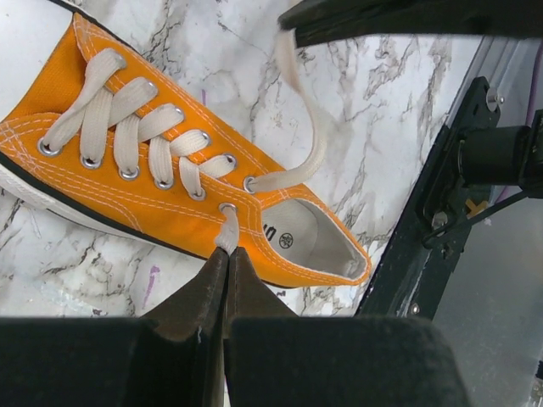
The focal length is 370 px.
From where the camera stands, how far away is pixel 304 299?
303 mm

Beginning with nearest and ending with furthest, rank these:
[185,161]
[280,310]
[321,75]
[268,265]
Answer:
[280,310]
[185,161]
[268,265]
[321,75]

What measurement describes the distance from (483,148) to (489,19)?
30.4cm

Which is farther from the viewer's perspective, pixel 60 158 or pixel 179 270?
pixel 179 270

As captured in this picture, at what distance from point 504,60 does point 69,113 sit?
21.27 inches

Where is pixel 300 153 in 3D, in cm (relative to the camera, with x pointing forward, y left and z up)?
(28.9, -2.2, 3.9)

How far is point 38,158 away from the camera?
149mm

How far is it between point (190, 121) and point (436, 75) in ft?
1.074

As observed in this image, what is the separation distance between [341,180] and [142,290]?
0.613ft

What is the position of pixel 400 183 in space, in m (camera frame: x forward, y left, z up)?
(0.374, -0.127, 0.020)

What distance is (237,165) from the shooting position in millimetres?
184

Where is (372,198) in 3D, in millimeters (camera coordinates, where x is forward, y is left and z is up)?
(349, -94, 4)

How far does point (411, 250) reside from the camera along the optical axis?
0.395 meters

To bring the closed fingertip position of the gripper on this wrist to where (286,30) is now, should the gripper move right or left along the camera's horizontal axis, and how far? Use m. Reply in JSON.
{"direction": "right", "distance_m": 0.023}

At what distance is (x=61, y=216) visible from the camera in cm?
17.6

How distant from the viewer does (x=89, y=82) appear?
146mm

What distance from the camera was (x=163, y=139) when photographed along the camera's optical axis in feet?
0.550

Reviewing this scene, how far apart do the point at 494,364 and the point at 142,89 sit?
62.0 centimetres

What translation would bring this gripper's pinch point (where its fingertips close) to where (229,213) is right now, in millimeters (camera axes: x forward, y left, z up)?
(40, 5, 16)

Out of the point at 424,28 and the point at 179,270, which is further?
the point at 179,270

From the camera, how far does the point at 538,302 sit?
64.4 cm

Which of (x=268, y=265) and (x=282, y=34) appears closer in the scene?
(x=282, y=34)

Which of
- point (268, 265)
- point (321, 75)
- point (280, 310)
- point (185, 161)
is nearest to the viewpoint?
point (280, 310)

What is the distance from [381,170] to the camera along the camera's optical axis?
0.354m

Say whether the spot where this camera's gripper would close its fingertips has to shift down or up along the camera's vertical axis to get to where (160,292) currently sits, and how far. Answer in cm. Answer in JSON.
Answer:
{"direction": "down", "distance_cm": 3.5}

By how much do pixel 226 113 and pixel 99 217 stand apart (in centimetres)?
11.2

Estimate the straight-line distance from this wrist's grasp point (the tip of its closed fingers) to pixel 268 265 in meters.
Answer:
0.066
